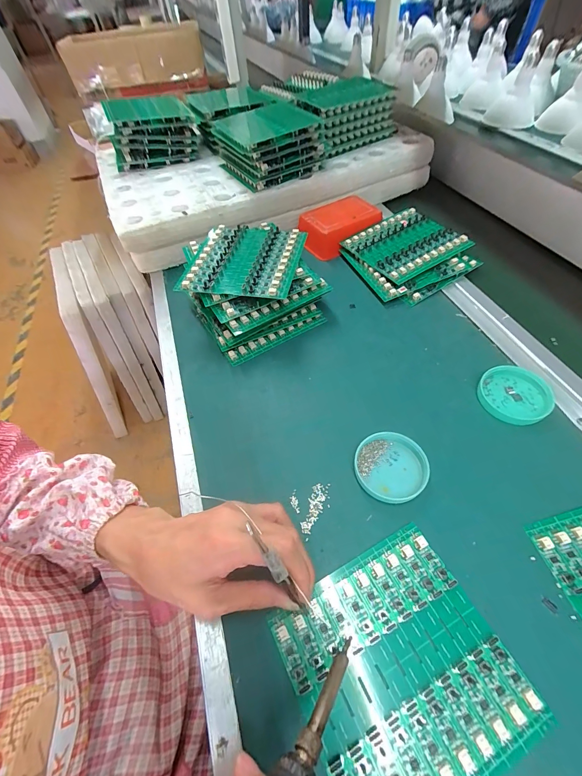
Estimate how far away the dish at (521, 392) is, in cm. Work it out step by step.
Opposite edges: (477, 395), (554, 395)
True size ≈ 8.0 cm
Size in the image = 554 - 477 = 77 px
Focal length ≈ 320 px
Depth = focal length * true size / size in the image = 320 * 8.0 / 77 = 33.2 cm
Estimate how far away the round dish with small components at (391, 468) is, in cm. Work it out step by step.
Opposite edges: (354, 468), (430, 468)
True size ≈ 7.0 cm
Size in the image = 430 - 354 = 76 px
Depth = focal length * true size / size in the image = 320 * 7.0 / 76 = 29.5 cm
